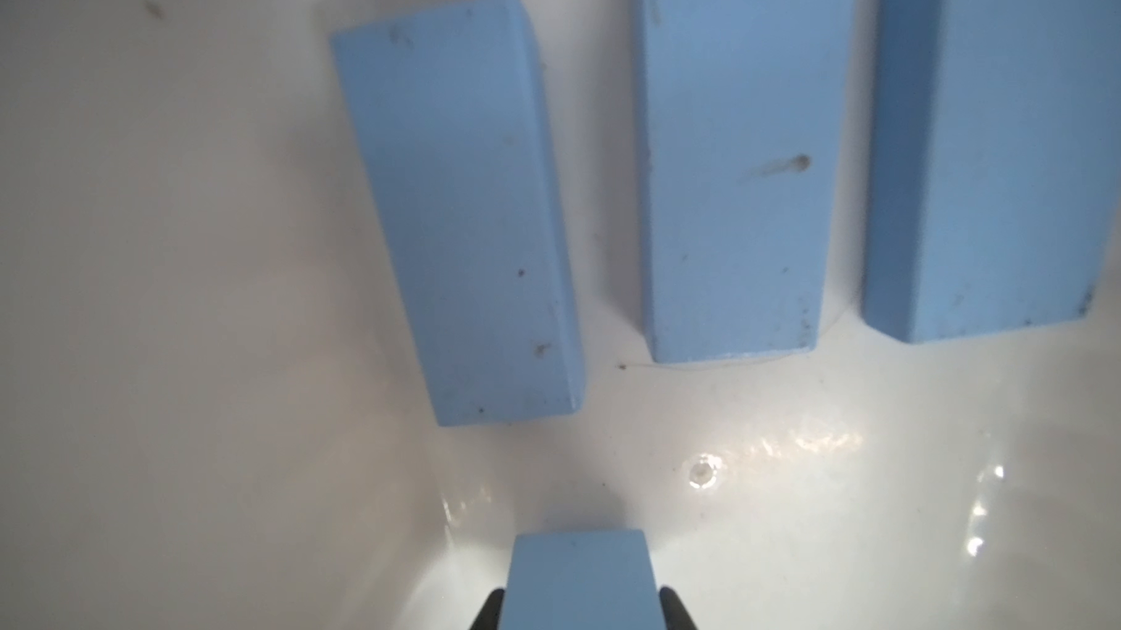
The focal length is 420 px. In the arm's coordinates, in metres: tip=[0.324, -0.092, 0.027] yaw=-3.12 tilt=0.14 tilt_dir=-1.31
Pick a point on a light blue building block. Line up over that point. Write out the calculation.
Light blue building block: at (582, 628)
Going straight down, the gripper lands at: (586, 605)
Gap right in the picture ≈ -0.001 m
Gap up in the picture ≈ 0.010 m (as if seen from straight overhead; perspective puts the point's pixel below the landing spot)
Picture right, in the arm's axes = (cos(yaw), sin(yaw)) = (cos(-3.12), sin(-3.12)) = (-1.000, -0.022)
Picture up, in the arm's axes = (-sin(yaw), cos(yaw)) = (0.022, -1.000)
Move = gap right * picture right + gap up * picture up = -0.001 * (-1.000, -0.022) + 0.010 * (0.022, -1.000) = (0.001, -0.010) m
Target = tip + move = (0.324, -0.092) + (0.001, -0.010) = (0.325, -0.102) m
Distance to move = sqrt(0.001^2 + (-0.010)^2) = 0.010 m
Already lined up (within 0.02 m)? 0.010 < 0.02, so yes
